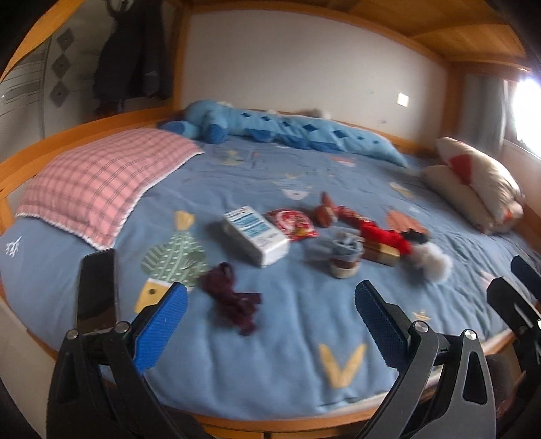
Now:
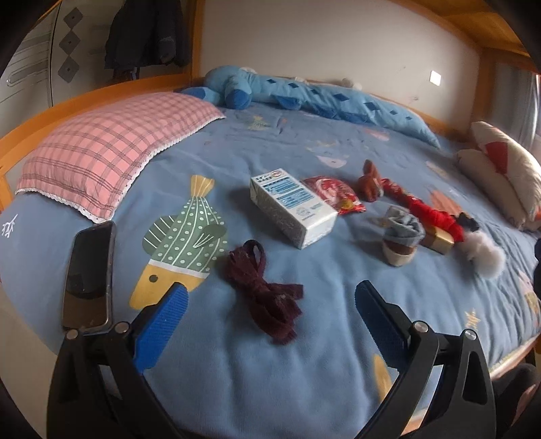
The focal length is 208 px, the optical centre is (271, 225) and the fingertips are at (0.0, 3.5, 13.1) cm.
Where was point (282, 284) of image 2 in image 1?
[246, 293]
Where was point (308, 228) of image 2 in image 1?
[266, 252]
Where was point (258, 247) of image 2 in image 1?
[229, 267]
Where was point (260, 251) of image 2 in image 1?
[230, 270]
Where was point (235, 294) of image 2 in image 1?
[213, 301]
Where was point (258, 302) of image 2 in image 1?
[228, 304]
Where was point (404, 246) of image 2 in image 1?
[345, 261]
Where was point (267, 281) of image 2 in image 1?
[236, 291]
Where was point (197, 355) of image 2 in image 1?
[186, 343]
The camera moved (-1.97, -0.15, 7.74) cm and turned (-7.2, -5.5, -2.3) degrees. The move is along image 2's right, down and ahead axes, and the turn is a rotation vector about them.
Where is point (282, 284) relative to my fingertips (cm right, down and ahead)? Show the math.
Same point in image 1: (246, 293)
Lens distortion: too large to triangulate
Estimated depth ≈ 18.7 cm
Right of the camera ≈ 0.9 cm
Down from the camera ≈ 5.5 cm
Offset = (right, down, depth) − fingertips = (0.9, 5.5, 18.7) − (0.0, 3.5, 13.1) = (0.9, 2.0, 5.6) cm
Is that point where the fingertips would close? no
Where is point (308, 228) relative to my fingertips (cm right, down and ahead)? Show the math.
Same point in image 1: (266, 252)
Lens distortion: small
With the camera's turn undone = (266, 252) rotated by (7.2, 5.5, 2.3) degrees = (285, 226)
Disparity in x = 285 − 308 = -23 px
Pixels from centre = 285 − 271 = 14 px
Depth = (focal length × move right − pixels from centre × move ahead) ÷ disparity = (208 × (-1.97) − 14 × 7.74) ÷ (-23) = (-409.76 − 108.36) ÷ (-23) = -518.12 ÷ (-23) = 22.5 cm
Right of the camera = (x − centre x) × depth ÷ focal length = (308 − 271) × 22.5 ÷ 208 = 4.0 cm
Down from the camera = (y − centre y) × depth ÷ focal length = (228 − 225) × 22.5 ÷ 208 = 0.3 cm
Offset = (right, down, depth) − fingertips = (4.0, 0.3, 22.5) − (0.0, 3.5, 13.1) = (4.0, -3.2, 9.4) cm
Is that point where the fingertips would close? no
